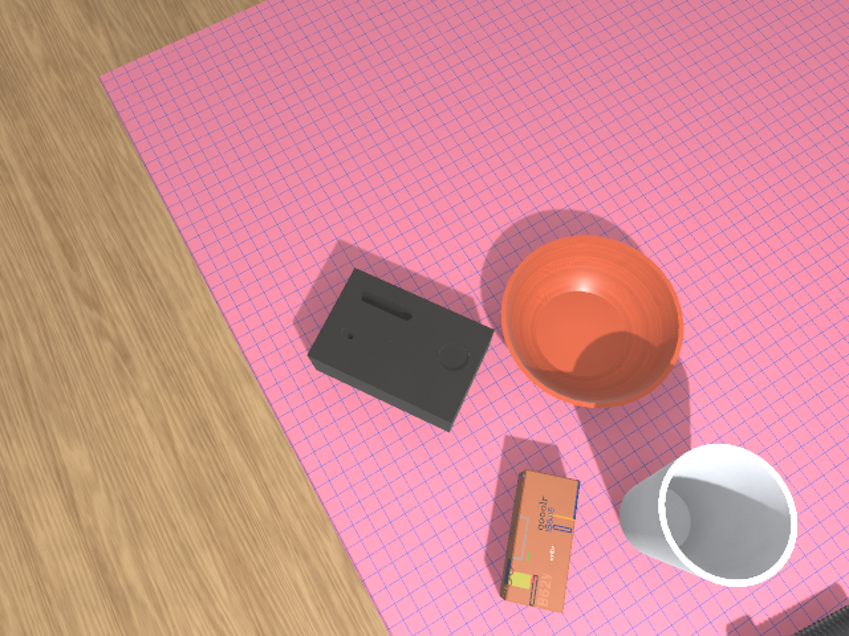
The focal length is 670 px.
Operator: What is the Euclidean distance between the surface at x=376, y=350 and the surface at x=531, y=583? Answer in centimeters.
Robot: 16.2 centimetres
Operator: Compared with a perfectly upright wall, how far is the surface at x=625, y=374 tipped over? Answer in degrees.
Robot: 47 degrees
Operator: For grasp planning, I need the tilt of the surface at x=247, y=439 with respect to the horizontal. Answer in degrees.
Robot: 0 degrees
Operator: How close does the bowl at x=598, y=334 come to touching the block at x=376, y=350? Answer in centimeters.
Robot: 0.5 centimetres
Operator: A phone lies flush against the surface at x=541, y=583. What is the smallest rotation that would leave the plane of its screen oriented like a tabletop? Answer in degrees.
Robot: 0 degrees
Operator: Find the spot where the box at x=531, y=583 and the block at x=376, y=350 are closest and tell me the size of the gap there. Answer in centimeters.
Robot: 5.1 centimetres
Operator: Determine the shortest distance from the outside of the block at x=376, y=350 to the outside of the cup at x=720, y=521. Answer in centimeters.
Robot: 11.2 centimetres
